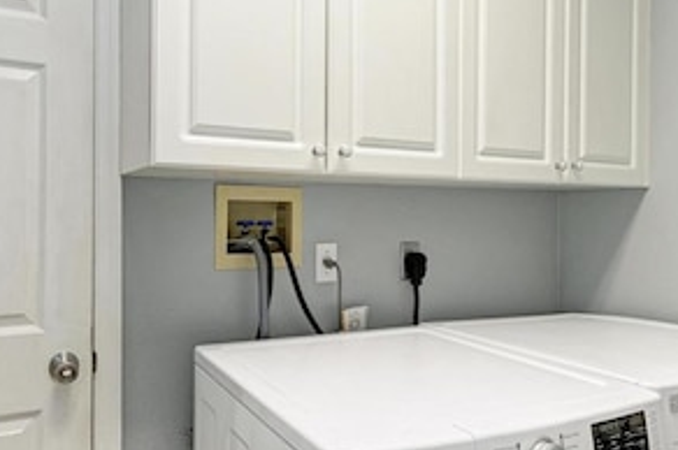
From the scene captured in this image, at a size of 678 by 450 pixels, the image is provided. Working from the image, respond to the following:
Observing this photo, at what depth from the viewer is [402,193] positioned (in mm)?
1986

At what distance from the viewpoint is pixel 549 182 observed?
6.10 ft

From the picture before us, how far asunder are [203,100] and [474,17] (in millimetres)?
778

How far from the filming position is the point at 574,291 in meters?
2.31

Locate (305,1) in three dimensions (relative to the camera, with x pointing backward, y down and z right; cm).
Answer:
(-140, -49, -8)

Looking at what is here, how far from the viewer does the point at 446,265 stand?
2089 mm

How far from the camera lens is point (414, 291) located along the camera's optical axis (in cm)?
201

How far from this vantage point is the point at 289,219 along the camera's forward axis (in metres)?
1.79

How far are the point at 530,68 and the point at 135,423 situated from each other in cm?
137

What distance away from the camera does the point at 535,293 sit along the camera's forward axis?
2314 millimetres

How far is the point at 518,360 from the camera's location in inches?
58.3

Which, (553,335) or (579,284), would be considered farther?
(579,284)

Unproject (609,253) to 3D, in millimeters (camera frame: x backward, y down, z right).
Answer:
(-2188, 91, 866)

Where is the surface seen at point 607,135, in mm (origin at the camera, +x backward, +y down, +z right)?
(-1967, -265, 777)

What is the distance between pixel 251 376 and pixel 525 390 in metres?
0.51

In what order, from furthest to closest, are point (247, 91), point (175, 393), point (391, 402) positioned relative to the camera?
point (175, 393) → point (247, 91) → point (391, 402)

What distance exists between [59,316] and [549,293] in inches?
65.0

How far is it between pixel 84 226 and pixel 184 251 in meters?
0.27

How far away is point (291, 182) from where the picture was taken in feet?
5.77

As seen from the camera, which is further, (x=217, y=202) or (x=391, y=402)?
(x=217, y=202)

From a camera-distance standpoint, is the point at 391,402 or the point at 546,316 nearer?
the point at 391,402

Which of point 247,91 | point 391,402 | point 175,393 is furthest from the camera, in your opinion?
point 175,393

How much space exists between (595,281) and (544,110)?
28.2 inches
